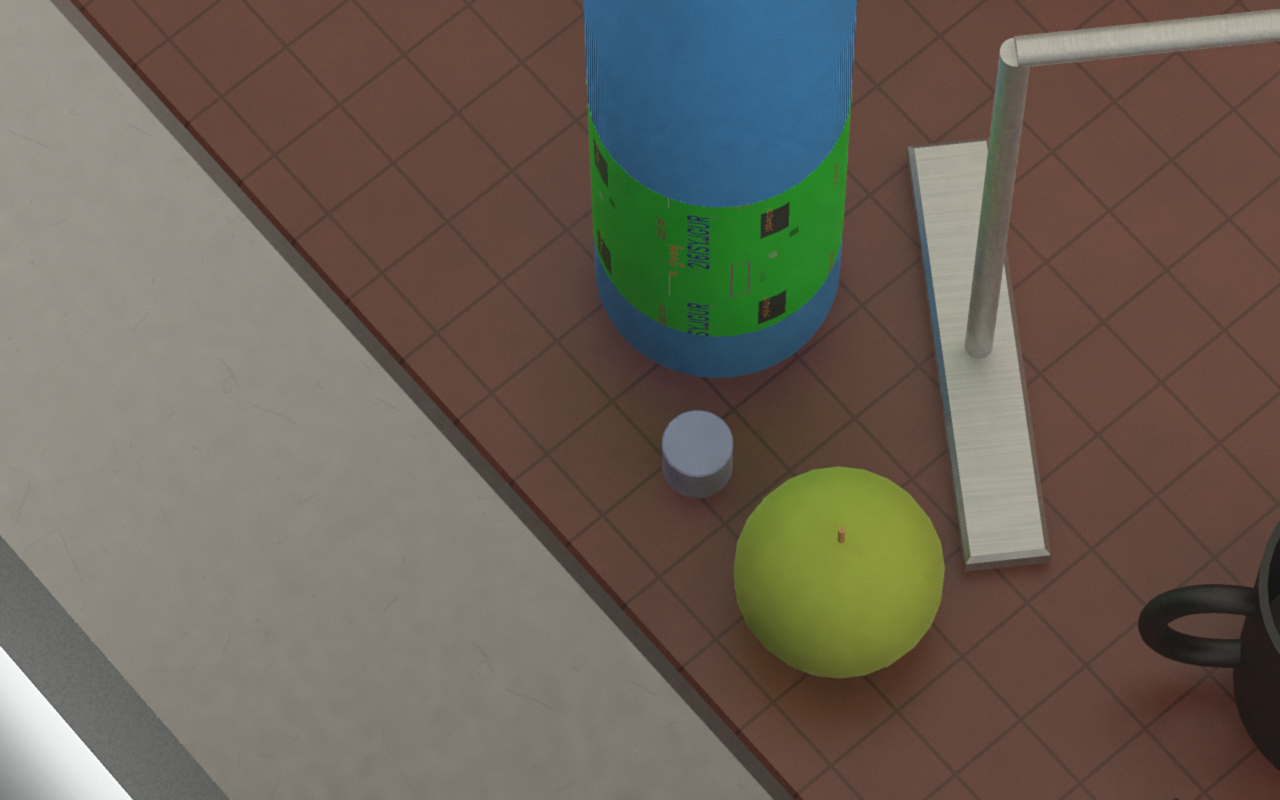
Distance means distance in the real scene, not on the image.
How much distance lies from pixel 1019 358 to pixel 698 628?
0.491 ft

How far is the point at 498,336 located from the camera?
2.008 meters

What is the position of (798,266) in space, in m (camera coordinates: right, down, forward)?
(0.054, -0.046, 1.929)

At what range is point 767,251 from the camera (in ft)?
6.233

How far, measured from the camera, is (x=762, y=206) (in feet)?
6.107

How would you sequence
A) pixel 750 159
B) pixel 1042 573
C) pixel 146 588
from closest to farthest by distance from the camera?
pixel 750 159 → pixel 1042 573 → pixel 146 588

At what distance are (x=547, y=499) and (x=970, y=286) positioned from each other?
6.63 inches

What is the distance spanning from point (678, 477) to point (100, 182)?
0.987 m

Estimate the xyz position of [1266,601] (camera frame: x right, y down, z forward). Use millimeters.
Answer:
(208, 67, 1868)

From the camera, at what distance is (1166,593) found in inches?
74.49

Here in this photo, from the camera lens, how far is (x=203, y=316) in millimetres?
2876

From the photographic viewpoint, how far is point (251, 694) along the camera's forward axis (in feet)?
9.194

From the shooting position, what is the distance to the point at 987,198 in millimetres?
1860

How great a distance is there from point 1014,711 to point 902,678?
0.133 feet

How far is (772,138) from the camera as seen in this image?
1812 mm

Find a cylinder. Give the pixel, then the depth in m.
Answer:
(697,454), 1.966 m

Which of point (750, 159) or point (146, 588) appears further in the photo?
point (146, 588)

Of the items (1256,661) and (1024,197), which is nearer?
(1256,661)
